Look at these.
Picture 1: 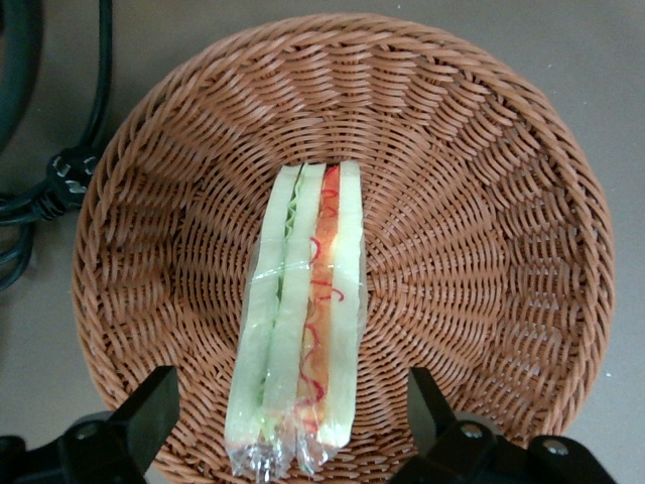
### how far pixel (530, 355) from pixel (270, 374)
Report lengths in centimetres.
16.7 cm

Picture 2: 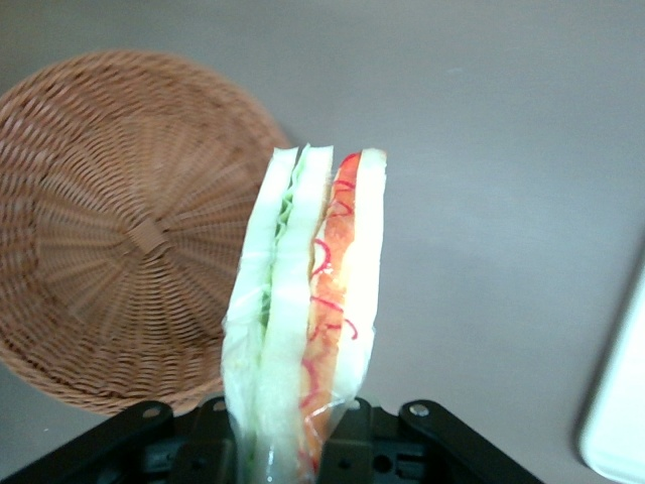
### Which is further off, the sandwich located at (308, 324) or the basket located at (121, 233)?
The basket is farther.

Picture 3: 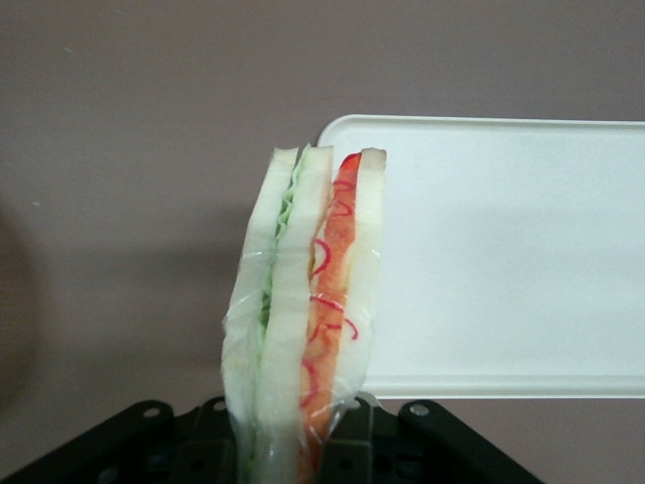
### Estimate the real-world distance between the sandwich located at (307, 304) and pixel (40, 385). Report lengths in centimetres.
Straight line: 39.1 cm.

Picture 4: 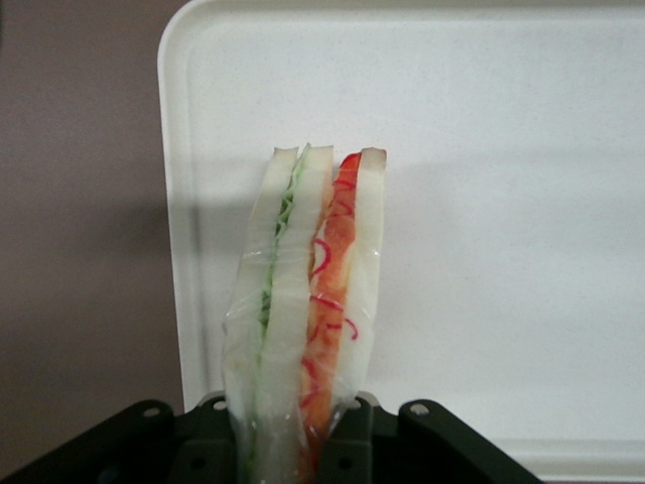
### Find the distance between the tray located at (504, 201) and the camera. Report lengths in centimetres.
Depth: 21.4 cm.

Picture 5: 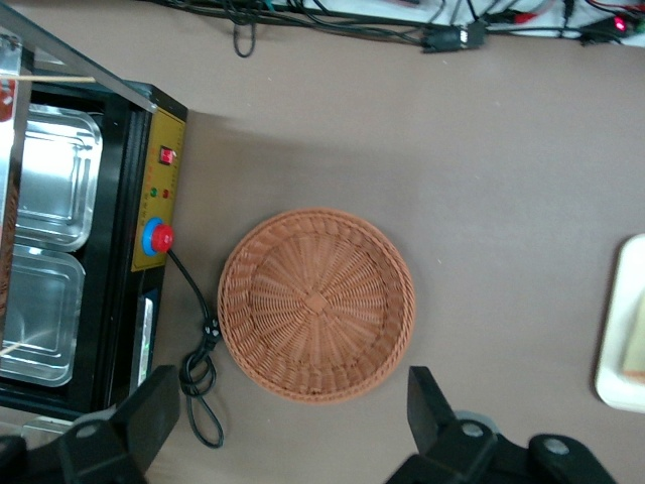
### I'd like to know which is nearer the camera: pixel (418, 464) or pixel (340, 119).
Closer: pixel (418, 464)

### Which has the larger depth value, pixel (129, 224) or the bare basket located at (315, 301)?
The bare basket located at (315, 301) is further.

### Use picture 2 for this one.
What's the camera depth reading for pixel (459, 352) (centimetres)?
Close to 37.3 cm.

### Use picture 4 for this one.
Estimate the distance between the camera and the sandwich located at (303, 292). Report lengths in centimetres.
Depth: 12.4 cm.

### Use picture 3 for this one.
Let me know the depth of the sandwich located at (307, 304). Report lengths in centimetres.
Its depth is about 12.3 cm.

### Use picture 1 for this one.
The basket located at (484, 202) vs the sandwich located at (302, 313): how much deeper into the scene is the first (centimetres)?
Looks like 7.9 cm.

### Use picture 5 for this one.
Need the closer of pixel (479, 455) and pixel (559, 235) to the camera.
Pixel (479, 455).

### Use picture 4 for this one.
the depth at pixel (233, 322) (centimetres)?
Roughly 12.3 cm from the viewpoint.

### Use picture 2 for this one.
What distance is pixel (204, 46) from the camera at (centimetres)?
Estimated at 35.0 cm.

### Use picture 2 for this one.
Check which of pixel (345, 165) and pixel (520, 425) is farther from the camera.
It's pixel (520, 425).

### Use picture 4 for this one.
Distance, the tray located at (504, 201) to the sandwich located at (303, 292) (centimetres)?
About 14.5 cm apart.

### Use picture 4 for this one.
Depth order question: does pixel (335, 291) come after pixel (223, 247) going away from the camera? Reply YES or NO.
NO.

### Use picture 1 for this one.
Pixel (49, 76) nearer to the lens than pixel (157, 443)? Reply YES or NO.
NO.

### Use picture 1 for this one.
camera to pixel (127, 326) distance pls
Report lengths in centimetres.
The depth is 23.0 cm.

